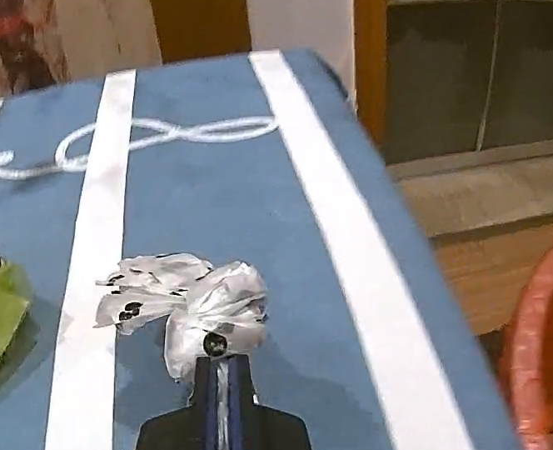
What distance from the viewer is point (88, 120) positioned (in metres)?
0.378

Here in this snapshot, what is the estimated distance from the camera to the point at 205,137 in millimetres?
345

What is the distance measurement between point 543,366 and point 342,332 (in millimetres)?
95

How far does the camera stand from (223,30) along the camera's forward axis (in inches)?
33.98

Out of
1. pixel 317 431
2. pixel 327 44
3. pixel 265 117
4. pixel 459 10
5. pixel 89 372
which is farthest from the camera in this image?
pixel 459 10

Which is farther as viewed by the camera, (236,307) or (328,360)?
(328,360)

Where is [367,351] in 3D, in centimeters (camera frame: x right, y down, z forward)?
(3.8, 5.2, 20.7)

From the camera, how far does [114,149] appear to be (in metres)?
0.342

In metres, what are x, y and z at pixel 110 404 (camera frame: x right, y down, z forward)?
(-0.066, 0.072, 0.190)

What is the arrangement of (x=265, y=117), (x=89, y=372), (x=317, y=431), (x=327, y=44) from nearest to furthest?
(x=317, y=431) → (x=89, y=372) → (x=265, y=117) → (x=327, y=44)

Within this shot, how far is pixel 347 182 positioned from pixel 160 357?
14.9 cm

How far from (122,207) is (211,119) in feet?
0.348

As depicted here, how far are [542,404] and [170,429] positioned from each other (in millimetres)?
167

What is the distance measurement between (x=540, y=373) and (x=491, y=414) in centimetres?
3.9

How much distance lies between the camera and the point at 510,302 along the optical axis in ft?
3.846

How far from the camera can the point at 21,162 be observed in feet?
1.116

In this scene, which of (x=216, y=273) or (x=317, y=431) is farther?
(x=317, y=431)

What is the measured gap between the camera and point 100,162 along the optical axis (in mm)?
331

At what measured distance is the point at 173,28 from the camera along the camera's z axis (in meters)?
0.846

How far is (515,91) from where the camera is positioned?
1.437 m

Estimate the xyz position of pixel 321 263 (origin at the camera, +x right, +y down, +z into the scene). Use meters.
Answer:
(0.022, 0.018, 0.247)

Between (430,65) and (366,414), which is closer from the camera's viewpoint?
(366,414)

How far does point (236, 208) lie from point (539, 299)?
0.551 ft
